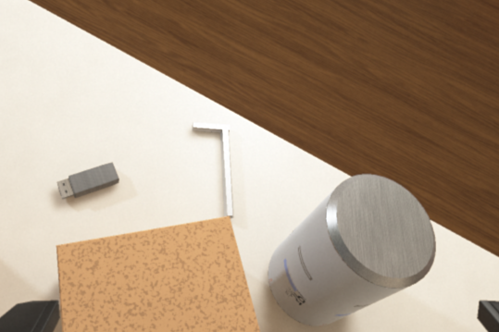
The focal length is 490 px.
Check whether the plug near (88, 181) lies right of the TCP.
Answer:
No.
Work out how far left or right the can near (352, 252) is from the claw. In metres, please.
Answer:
It comes to 0.062 m to the right.
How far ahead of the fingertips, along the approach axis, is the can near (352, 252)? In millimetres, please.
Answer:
About 152 mm along the axis.
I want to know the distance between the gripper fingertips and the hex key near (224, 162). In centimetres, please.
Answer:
Around 31.0 cm, I'd say.
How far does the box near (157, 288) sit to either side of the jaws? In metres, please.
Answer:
Should be 0.045 m to the left.
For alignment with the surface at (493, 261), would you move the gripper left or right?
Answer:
From what I can see, right.
